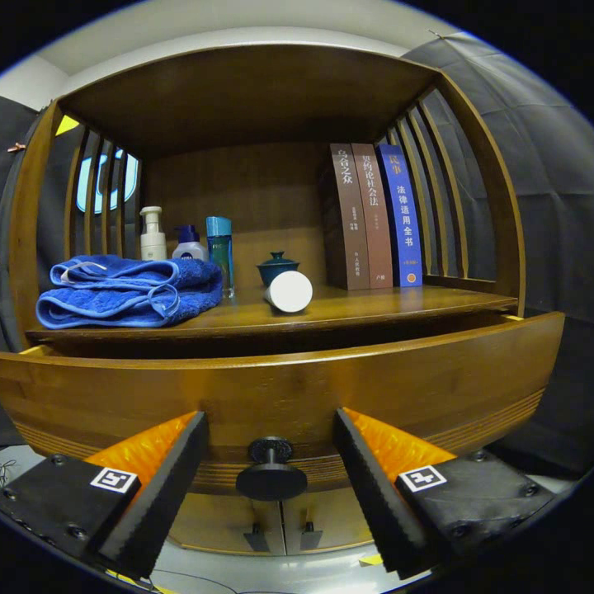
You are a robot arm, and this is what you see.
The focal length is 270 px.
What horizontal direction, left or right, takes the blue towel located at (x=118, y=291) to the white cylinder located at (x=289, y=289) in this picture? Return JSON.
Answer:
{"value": "right"}
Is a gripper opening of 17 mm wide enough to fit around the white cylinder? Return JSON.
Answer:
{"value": false}
